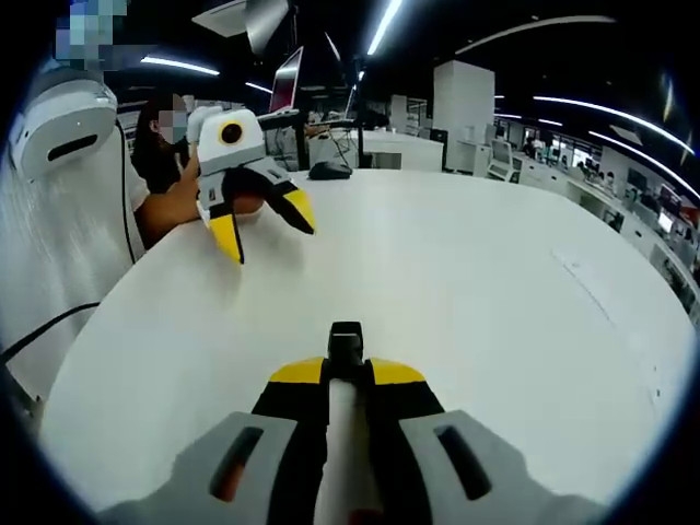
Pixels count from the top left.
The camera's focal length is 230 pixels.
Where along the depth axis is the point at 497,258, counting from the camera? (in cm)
23.7 cm
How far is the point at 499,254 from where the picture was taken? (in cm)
24.5 cm
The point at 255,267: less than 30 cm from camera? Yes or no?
yes
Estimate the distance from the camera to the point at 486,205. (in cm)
39.5 cm
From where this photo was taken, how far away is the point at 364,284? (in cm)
19.7 cm
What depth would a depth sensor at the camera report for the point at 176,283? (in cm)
18.7 cm
